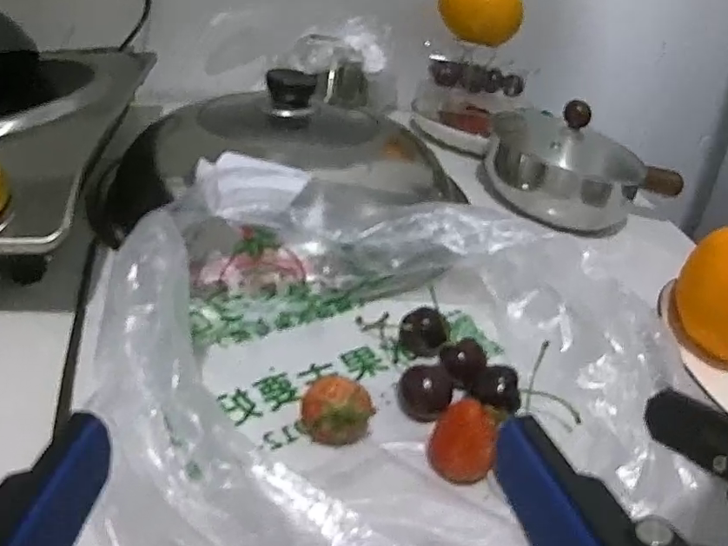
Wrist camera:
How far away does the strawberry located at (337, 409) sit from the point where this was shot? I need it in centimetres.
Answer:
approximately 23.1 cm
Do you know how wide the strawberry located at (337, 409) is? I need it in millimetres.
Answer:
approximately 32 mm
